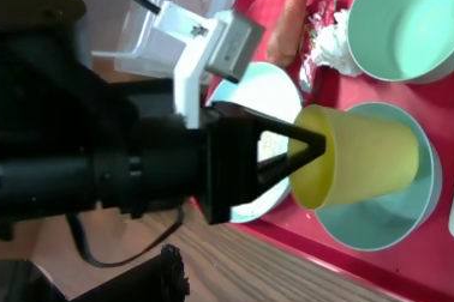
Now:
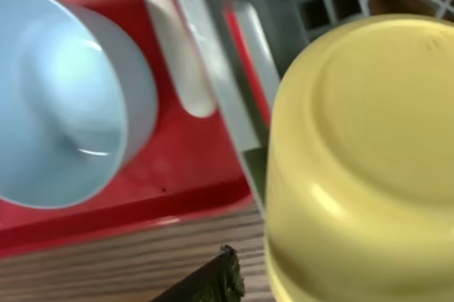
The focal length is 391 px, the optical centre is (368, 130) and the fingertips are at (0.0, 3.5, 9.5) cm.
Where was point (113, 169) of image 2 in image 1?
[396, 241]
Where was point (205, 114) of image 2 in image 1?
out of view
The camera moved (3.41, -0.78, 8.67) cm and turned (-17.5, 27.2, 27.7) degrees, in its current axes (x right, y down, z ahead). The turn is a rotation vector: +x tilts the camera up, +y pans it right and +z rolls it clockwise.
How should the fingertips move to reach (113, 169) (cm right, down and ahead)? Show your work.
In image 1: (396, 241)
Lens distortion: small
Without the rotation = (396, 241) rotated by (17.5, -27.2, -27.7) degrees = (232, 144)
Disparity in x = 232 − 113 = 119 px
Pixels from centre = 232 − 368 = -136 px
Depth = (focal length × move right − pixels from centre × move ahead) ÷ disparity = (391 × 3.41 − (-136) × 8.67) ÷ 119 = (1333.31 − (-1179.12)) ÷ 119 = 2512.43 ÷ 119 = 21.1 cm
Right of the camera = (x − centre x) × depth ÷ focal length = (113 − 368) × 21.1 ÷ 391 = -13.8 cm
Down from the camera = (y − centre y) × depth ÷ focal length = (169 − 130) × 21.1 ÷ 391 = 2.1 cm
From the fingertips = (right, down, depth) − fingertips = (-13.8, 2.1, 21.1) − (0.0, 3.5, 9.5) = (-13.8, -1.4, 11.6) cm
Would closing now pinch that exact spot? no
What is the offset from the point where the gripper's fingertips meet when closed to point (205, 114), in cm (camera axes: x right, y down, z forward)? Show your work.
In image 1: out of view, so can't triangulate
Depth by eye ≈ 23.2 cm
Right of the camera = (x − centre x) × depth ÷ focal length = (205 − 368) × 23.2 ÷ 391 = -9.7 cm
Down from the camera = (y − centre y) × depth ÷ focal length = (114 − 130) × 23.2 ÷ 391 = -0.9 cm
From the fingertips = (right, down, depth) − fingertips = (-9.7, -0.9, 23.2) − (0.0, 3.5, 9.5) = (-9.7, -4.4, 13.7) cm
Would closing now pinch that exact spot? no
